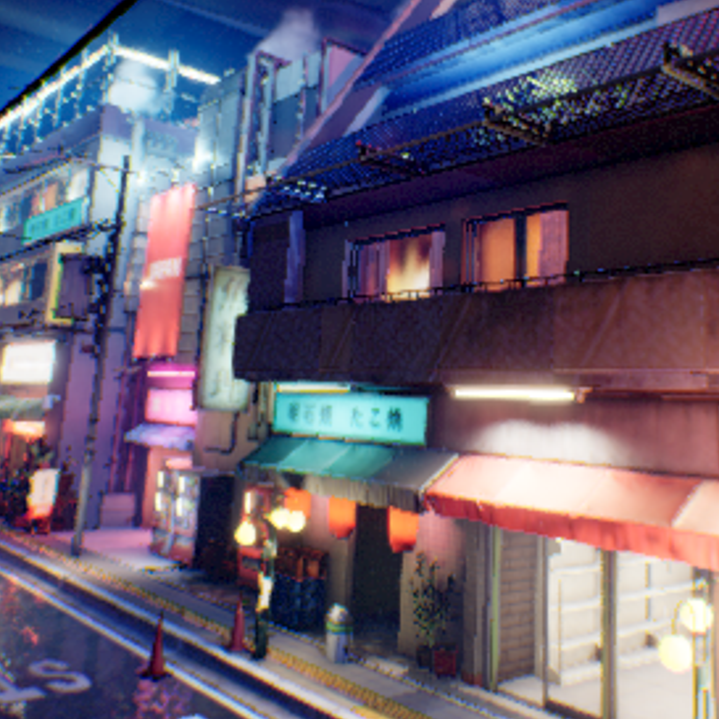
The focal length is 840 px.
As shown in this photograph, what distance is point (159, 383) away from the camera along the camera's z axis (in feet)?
87.8

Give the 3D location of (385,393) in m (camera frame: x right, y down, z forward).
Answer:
(0.49, 0.47, 14.36)

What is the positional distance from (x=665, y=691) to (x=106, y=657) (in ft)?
28.0

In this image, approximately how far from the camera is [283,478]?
1521 centimetres

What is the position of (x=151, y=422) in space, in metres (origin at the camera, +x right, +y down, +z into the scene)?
(-6.21, 1.68, 26.88)

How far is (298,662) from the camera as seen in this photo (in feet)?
45.4

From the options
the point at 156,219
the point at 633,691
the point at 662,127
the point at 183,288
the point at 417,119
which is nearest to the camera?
the point at 662,127

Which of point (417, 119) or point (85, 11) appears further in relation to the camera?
point (85, 11)

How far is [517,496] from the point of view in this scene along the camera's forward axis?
11.2 m

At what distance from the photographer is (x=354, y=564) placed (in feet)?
52.6

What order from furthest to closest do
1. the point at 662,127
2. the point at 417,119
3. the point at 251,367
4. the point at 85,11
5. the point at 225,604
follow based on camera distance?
the point at 85,11 → the point at 225,604 → the point at 251,367 → the point at 417,119 → the point at 662,127

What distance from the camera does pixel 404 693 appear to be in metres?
12.6

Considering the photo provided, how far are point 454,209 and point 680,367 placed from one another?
5795 millimetres

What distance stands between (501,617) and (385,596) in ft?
15.3

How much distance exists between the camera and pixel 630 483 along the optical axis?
1032cm

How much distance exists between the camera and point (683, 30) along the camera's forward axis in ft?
32.5

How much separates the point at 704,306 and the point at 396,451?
20.8 ft

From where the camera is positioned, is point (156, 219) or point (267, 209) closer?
point (267, 209)

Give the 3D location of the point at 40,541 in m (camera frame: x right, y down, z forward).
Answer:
(-8.14, 4.44, 23.67)

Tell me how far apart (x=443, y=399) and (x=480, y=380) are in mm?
2132

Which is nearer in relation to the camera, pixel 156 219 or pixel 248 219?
pixel 248 219

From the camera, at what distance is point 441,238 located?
14.4m

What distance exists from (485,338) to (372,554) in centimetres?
745
